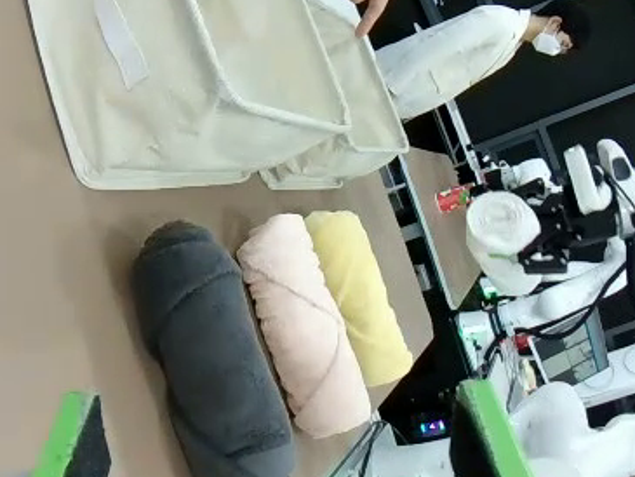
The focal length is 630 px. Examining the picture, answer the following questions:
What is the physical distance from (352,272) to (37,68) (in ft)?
1.414

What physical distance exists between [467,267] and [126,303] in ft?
7.495

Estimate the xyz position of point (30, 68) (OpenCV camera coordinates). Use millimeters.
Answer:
(-209, -125, 419)

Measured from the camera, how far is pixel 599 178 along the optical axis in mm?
705

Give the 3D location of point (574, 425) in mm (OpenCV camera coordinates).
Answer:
(435, 312, 972)

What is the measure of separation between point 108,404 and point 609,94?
4668 mm

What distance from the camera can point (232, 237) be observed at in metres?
0.616

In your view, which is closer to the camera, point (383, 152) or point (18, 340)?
point (18, 340)

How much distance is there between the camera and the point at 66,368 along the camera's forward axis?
0.366 meters

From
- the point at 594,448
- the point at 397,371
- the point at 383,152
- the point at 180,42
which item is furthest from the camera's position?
the point at 594,448

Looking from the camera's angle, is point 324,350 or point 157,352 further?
point 324,350

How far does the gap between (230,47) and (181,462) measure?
443 mm

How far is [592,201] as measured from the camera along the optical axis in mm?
679

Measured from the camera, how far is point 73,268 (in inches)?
15.79

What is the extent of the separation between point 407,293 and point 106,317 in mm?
809

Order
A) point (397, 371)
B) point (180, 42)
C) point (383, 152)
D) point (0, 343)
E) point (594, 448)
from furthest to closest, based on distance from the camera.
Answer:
point (594, 448) > point (383, 152) > point (397, 371) > point (180, 42) > point (0, 343)

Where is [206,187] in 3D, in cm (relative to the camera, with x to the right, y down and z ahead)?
(-10.7, -4.9, 60.1)

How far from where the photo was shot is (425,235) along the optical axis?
216.0cm

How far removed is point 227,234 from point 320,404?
0.611 ft

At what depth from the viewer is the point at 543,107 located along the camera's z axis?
14.692 ft

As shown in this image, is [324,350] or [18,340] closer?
[18,340]

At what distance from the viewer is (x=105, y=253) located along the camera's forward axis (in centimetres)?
43.7

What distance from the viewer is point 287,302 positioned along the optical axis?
0.583 meters
